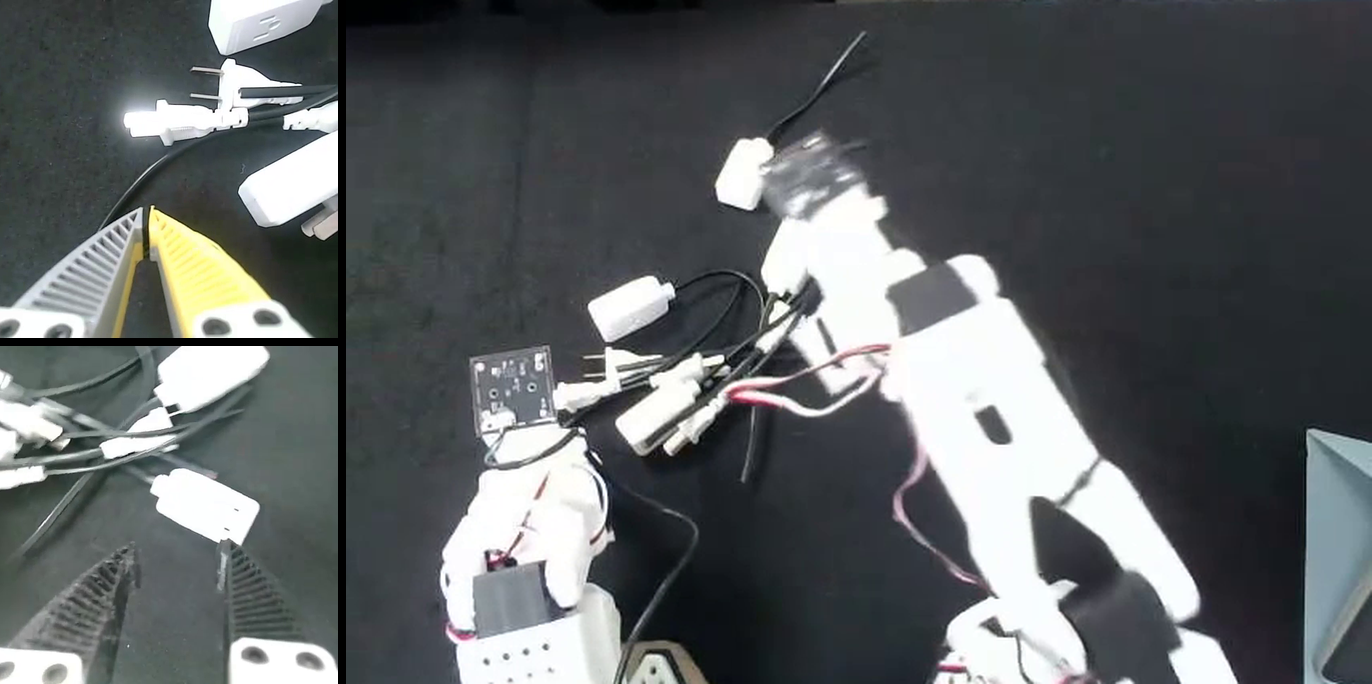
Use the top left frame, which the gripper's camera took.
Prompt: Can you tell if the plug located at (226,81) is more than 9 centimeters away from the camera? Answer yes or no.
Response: Yes.

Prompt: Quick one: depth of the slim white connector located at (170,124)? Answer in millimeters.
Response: 133 millimeters.

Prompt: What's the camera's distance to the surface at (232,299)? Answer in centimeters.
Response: 8.2 centimeters.

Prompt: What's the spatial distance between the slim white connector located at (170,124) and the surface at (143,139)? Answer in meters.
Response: 0.023 meters.

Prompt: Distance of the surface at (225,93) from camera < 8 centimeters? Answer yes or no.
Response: No.

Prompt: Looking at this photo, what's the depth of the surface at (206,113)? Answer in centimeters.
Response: 13.7 centimeters.

